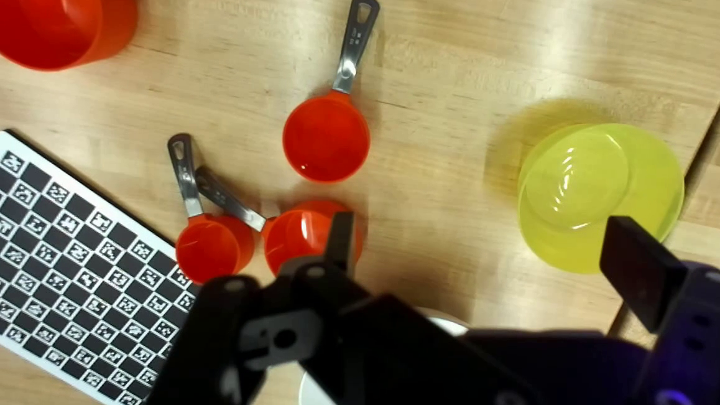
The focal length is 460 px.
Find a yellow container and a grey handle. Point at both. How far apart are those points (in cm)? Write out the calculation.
Yellow container: at (600, 172), depth ~ 37.5 cm
Grey handle: at (181, 150), depth ~ 37.0 cm
Gap across the image ~ 34.3 cm
Depth gap = 37.5 - 37.0 = 0.5 cm
Distance = sqrt(gap across the image**2 + depth gap**2) = sqrt(34.3**2 + 0.5**2) = 34.3 cm
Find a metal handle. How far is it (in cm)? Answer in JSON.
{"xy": [363, 4], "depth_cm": 32.7}
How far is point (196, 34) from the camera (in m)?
0.339
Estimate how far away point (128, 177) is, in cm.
38.1
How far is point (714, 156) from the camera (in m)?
0.371
